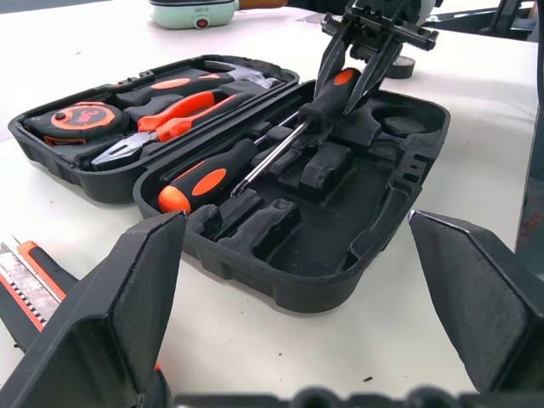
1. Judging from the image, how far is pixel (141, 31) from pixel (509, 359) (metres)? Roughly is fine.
0.73 m
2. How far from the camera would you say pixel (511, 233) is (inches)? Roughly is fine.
8 in
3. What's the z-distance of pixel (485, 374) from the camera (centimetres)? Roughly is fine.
7 cm
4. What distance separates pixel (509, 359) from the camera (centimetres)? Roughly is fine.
6 cm
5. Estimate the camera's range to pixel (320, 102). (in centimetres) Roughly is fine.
26 cm
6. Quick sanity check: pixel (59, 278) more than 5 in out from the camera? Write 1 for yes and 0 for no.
1
